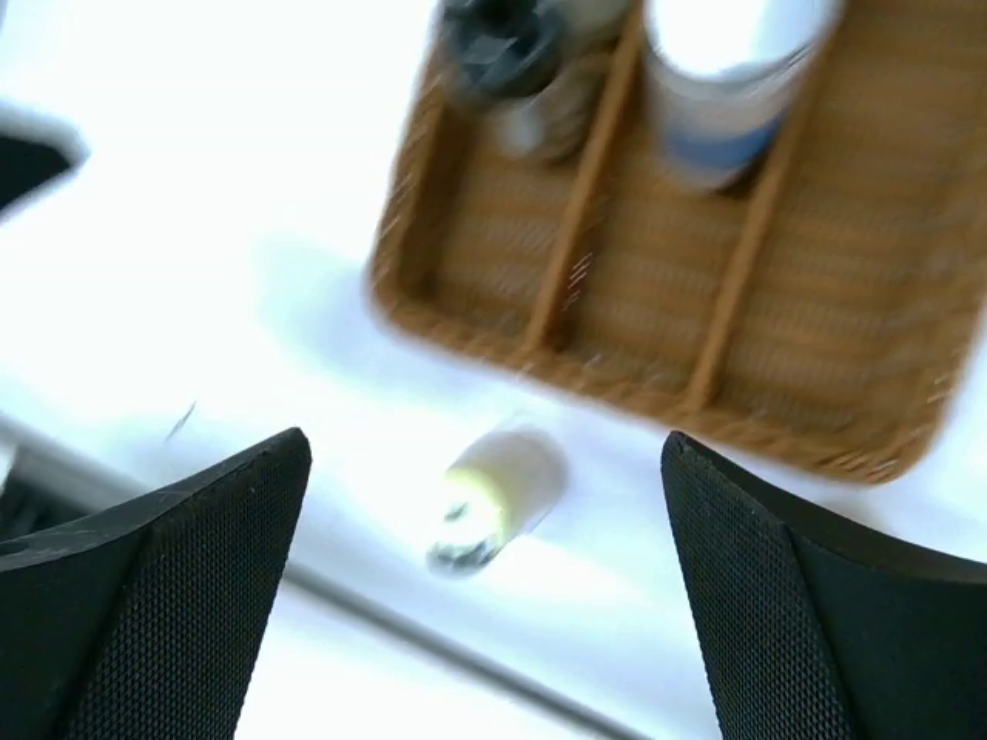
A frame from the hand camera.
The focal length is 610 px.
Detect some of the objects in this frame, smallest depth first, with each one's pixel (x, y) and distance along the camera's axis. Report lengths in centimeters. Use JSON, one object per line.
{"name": "white cylindrical container", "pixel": [724, 76], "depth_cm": 20.3}
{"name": "white cylindrical container", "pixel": [508, 480], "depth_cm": 29.3}
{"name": "brown wooden divided tray", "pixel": [822, 315], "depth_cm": 32.4}

